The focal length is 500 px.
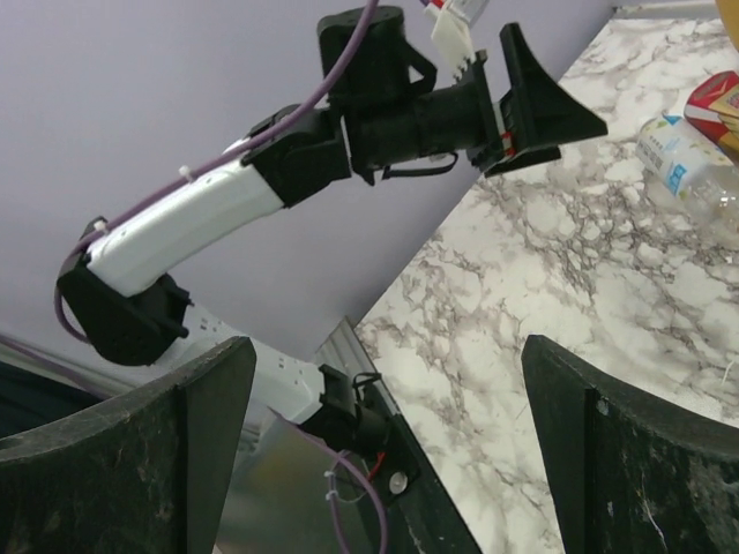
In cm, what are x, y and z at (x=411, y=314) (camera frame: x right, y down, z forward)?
(7.1, 6.2, 82.3)

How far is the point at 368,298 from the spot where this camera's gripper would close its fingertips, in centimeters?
81.4

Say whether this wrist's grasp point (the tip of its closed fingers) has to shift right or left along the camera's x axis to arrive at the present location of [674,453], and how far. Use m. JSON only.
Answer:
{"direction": "right", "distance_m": 0.036}

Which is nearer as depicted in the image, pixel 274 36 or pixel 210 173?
pixel 210 173

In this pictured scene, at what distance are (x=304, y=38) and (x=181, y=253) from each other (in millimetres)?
444

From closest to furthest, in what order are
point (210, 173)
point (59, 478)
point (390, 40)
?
point (59, 478), point (390, 40), point (210, 173)

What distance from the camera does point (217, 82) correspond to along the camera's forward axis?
2.416ft

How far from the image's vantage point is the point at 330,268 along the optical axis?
915mm

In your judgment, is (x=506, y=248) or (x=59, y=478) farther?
(x=506, y=248)

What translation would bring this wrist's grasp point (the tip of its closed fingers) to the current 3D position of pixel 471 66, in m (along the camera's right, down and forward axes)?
(0.082, -0.199, 0.271)

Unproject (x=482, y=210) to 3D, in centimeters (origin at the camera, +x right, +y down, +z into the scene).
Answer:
(18.9, -11.1, 82.5)

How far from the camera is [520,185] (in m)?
0.782

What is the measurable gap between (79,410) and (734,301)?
95.3cm

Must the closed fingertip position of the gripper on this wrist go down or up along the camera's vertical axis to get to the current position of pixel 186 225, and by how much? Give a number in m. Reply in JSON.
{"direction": "up", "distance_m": 0.063}

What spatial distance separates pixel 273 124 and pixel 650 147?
42.2cm

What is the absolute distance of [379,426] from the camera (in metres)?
0.691

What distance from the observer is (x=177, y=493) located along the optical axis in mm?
101

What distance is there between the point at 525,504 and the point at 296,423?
0.283 meters

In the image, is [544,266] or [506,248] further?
[506,248]

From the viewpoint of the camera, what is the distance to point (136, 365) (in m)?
0.511

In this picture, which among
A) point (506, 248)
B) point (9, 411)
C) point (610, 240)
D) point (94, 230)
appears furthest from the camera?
point (9, 411)

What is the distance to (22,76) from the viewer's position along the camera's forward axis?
67.0 centimetres

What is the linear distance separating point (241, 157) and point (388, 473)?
18.28 inches

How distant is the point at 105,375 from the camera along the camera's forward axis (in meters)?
0.864

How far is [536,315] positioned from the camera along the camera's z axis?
0.628 metres

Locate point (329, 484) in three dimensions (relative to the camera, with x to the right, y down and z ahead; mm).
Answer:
(-58, 310, 751)

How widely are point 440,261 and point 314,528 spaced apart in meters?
0.454
